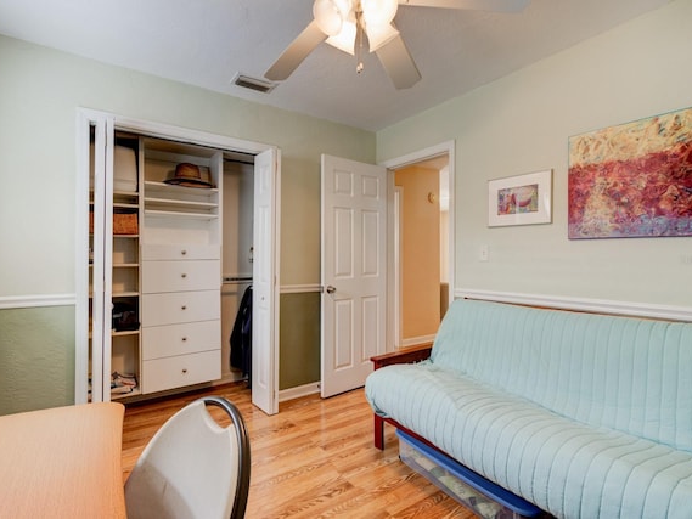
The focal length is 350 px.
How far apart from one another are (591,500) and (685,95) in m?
1.86

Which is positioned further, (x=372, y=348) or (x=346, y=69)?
(x=372, y=348)

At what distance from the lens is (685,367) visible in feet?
4.82

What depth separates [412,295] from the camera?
4667 millimetres

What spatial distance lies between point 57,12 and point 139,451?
2.50 m

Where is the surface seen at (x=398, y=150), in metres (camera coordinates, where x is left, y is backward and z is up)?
(-0.49, -3.28, 1.03)

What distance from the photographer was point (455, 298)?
2.71 meters

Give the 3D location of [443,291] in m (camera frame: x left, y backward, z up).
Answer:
(-1.50, -5.37, -0.49)

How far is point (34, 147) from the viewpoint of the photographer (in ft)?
6.55

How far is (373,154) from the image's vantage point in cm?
355

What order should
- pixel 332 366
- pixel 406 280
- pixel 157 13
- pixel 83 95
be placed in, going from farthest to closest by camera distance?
pixel 406 280, pixel 332 366, pixel 83 95, pixel 157 13

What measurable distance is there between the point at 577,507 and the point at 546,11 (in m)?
2.18

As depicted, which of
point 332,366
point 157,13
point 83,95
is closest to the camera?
point 157,13

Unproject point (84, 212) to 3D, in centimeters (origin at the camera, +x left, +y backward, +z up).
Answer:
(152, -196, 28)

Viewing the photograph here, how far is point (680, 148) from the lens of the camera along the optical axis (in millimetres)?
1699

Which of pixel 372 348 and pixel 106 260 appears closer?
pixel 106 260

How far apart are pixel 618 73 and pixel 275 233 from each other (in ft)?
7.54

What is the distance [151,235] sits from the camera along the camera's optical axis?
291 cm

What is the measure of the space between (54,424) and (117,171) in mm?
2197

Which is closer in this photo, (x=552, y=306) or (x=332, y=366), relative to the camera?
(x=552, y=306)

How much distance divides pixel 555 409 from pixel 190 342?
263 centimetres

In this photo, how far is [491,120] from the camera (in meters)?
2.50

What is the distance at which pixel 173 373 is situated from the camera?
2821mm
